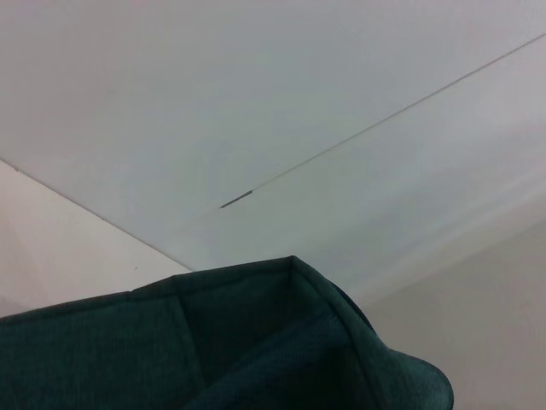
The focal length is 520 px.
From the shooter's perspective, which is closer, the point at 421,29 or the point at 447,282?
the point at 421,29

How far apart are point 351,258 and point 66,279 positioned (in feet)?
2.143

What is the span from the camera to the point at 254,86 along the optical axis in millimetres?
451

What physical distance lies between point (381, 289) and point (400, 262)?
17.2cm

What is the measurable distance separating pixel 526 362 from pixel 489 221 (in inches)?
16.99

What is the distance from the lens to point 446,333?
134.4 centimetres

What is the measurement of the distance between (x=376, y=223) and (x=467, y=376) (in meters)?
0.676

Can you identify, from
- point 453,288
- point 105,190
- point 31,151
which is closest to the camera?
point 31,151

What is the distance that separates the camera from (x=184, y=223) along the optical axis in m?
0.626

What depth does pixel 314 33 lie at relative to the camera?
0.421 metres

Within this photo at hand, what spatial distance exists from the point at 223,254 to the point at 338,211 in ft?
0.595

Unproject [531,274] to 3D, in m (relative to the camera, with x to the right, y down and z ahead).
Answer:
(0.673, 0.171, 1.338)

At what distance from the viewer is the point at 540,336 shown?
4.289 ft

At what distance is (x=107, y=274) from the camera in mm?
497

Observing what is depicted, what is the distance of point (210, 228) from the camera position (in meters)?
0.664

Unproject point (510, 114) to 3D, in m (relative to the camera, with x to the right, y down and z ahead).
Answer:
(0.316, -0.121, 0.682)

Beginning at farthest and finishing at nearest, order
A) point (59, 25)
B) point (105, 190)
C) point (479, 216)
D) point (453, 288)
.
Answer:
1. point (453, 288)
2. point (479, 216)
3. point (105, 190)
4. point (59, 25)

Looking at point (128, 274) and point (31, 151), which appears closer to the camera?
point (31, 151)

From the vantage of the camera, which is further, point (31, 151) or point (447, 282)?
point (447, 282)

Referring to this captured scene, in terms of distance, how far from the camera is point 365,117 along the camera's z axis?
0.561 metres

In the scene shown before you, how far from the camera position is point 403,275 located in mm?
1273

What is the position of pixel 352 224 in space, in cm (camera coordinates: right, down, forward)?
(13.7, 2.7, 83.8)

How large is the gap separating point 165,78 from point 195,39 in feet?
0.137
